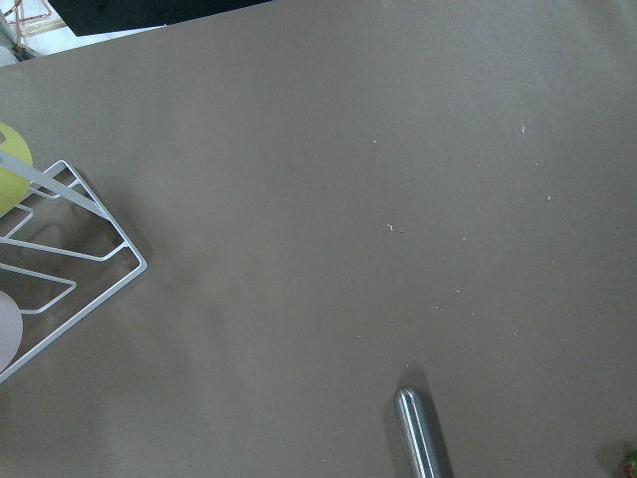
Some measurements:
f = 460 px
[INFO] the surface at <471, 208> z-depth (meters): 0.440
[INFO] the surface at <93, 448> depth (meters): 0.400
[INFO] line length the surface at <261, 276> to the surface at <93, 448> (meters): 0.207
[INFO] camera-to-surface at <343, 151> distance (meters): 0.452
